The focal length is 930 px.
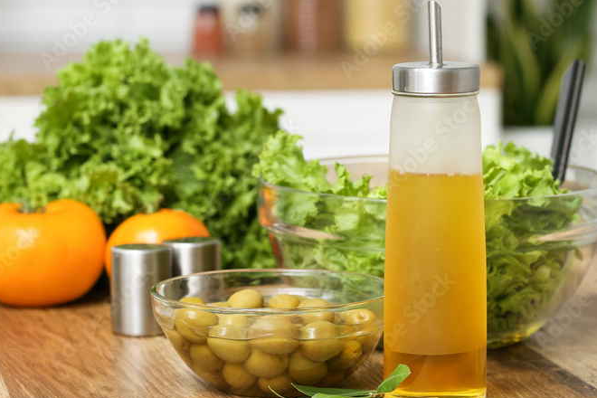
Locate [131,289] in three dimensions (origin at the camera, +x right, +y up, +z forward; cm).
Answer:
(-16, -9, 89)

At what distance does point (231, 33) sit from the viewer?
109 inches

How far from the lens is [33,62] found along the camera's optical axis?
96.1 inches

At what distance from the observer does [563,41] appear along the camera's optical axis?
2.59 metres

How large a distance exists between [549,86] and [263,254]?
1.67 metres

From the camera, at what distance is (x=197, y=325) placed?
0.70m

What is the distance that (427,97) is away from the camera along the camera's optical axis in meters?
0.63

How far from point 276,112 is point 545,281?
1.40 feet

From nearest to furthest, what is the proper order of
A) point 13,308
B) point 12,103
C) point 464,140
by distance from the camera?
point 464,140, point 13,308, point 12,103

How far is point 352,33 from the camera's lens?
9.07 feet

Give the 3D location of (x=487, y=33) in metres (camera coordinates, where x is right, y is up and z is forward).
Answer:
(0.54, 0.47, 2.62)

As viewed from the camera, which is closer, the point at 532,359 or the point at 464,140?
the point at 464,140

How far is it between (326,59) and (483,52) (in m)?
0.43

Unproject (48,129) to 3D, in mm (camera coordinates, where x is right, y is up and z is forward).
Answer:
(-273, 76, 1025)

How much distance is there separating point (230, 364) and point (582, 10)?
2117 mm

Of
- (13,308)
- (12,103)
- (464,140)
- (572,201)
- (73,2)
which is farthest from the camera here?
(73,2)

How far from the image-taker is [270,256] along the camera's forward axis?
1.08m

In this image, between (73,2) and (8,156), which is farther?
(73,2)

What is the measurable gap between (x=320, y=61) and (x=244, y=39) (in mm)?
293

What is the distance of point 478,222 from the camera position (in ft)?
2.18

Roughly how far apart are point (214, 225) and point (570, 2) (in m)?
1.87

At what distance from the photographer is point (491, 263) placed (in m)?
0.77

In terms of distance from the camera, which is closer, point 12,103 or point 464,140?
point 464,140
